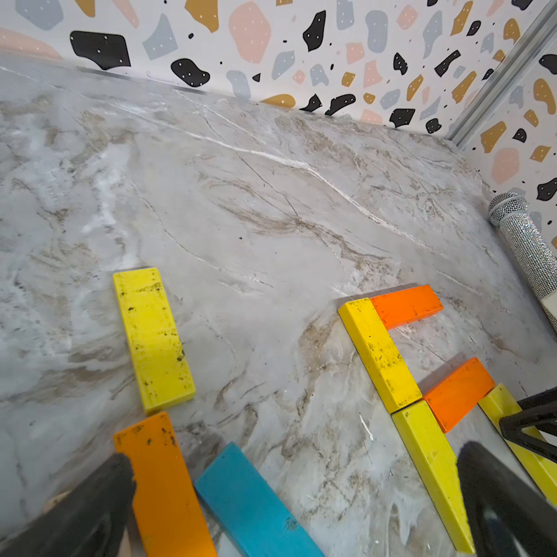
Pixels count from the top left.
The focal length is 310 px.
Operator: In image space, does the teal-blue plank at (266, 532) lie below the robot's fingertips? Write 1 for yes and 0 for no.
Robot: 1.
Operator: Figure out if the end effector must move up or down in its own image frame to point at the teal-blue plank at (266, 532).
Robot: Move the hand down.
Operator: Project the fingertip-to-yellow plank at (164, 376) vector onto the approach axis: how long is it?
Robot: Still 3.2 inches.
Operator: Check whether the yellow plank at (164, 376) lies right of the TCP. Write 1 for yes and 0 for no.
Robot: 0
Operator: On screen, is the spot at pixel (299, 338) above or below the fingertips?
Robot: The spot at pixel (299, 338) appears above the fingertips in the shot.
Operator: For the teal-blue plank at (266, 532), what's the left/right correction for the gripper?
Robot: 0.4 inches to the left.
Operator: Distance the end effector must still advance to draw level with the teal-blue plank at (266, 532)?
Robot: 1.2 inches.
